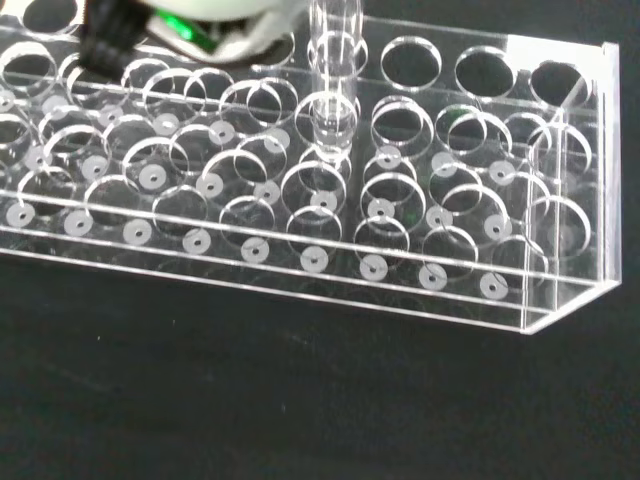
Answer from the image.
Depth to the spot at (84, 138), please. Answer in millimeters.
roughly 264 mm
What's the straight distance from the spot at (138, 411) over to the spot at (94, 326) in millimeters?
roughly 38 mm
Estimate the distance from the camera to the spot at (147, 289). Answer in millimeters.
roughly 247 mm
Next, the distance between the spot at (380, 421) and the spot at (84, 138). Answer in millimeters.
roughly 170 mm
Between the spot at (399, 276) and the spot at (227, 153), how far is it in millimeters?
roughly 91 mm
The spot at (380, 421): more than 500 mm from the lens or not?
no
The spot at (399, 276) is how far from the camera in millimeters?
roughly 247 mm
